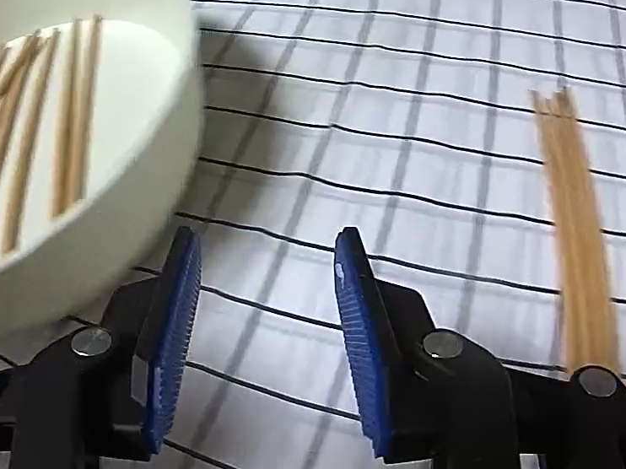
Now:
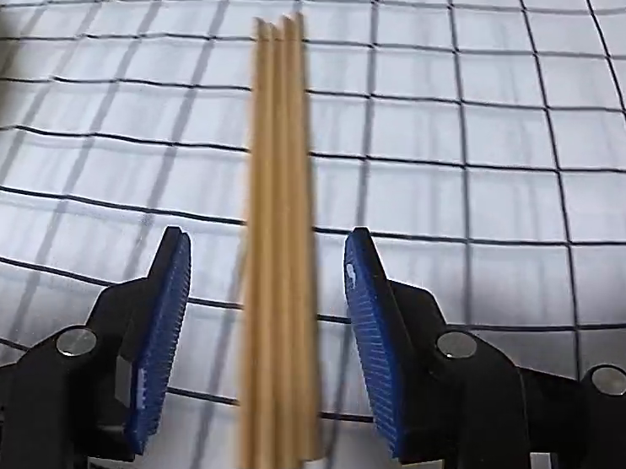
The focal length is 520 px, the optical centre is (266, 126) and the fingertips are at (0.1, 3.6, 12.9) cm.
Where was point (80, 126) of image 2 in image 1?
[377, 182]
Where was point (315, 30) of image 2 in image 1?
[583, 109]
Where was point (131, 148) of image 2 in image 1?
[438, 212]
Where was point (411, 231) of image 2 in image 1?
out of view
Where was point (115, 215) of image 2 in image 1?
[434, 279]
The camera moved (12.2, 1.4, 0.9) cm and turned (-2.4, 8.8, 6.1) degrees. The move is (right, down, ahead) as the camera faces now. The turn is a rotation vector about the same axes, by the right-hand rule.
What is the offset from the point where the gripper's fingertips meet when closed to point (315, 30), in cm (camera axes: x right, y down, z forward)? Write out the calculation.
Same point in image 1: (583, 109)
Lens distortion: too large to triangulate
Estimated depth ≈ 29.8 cm
Right of the camera = (x - centre x) × depth / focal length = (315 - 266) × 29.8 / 520 = 2.8 cm
Down from the camera = (y - centre y) × depth / focal length = (30 - 126) × 29.8 / 520 = -5.5 cm
From the fingertips = (right, down, depth) - fingertips = (2.8, -5.5, 29.8) - (0.1, 3.6, 12.9) = (2.7, -9.1, 16.9) cm
If I closed now, would that point be between the fingertips? no
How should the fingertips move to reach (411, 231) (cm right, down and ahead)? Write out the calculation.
Same point in image 1: out of view, so can't triangulate
Estimated depth ≈ 21.2 cm
Right of the camera ≈ 6.2 cm
Down from the camera ≈ 4.5 cm
From the fingertips = (right, down, depth) - fingertips = (6.2, 4.5, 21.2) - (0.1, 3.6, 12.9) = (6.1, 0.9, 8.3) cm
If I closed now, would that point be between the fingertips? no
